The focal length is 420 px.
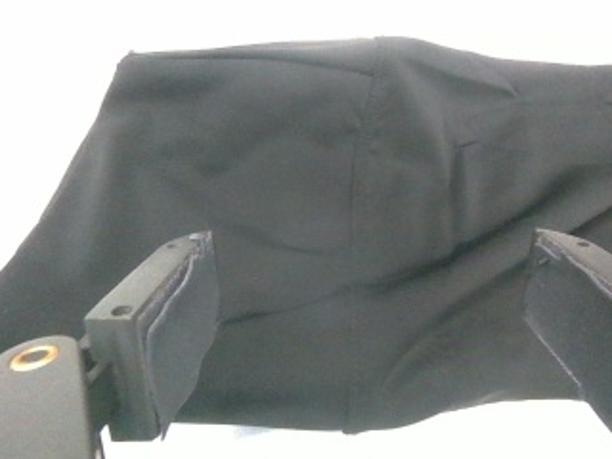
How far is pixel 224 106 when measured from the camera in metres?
0.194

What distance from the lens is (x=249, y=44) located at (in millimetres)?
213

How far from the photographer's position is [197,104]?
194 millimetres

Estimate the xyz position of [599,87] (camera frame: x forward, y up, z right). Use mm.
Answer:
(238, 86, 177)

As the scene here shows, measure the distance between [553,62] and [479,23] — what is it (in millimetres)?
51

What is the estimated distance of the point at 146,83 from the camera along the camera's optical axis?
0.194 meters

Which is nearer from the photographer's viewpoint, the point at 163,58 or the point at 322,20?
the point at 163,58

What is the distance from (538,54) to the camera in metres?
0.246

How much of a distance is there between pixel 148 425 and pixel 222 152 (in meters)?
0.137

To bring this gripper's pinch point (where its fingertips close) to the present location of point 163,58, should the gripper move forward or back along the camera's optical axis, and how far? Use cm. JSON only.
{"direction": "forward", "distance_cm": 8.6}

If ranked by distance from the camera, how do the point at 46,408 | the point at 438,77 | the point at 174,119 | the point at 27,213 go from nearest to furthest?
the point at 46,408 → the point at 27,213 → the point at 174,119 → the point at 438,77

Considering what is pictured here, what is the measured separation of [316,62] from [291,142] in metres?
0.047

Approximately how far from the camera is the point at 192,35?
0.215 meters

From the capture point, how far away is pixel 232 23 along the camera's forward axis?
0.733ft

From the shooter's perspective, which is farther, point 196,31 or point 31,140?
point 196,31

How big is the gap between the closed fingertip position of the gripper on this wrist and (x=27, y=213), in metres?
0.130

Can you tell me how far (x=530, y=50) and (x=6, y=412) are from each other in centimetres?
29.4

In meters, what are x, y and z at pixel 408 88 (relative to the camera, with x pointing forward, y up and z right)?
(0.210, 0.072, 0.053)

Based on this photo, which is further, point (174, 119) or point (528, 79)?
point (528, 79)

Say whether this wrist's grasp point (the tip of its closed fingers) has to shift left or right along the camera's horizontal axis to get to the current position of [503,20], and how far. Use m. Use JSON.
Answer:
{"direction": "right", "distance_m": 0.111}

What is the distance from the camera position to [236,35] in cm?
22.0

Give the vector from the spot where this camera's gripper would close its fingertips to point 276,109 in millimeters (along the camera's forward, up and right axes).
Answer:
(83, 64, -30)

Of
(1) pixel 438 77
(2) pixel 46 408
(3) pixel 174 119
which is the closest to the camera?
(2) pixel 46 408

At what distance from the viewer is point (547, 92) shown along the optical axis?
0.229 metres

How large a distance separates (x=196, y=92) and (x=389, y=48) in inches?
4.07

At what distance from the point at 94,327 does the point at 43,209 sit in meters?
0.119

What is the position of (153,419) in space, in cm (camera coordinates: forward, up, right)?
(6.8, -3.0, -2.4)
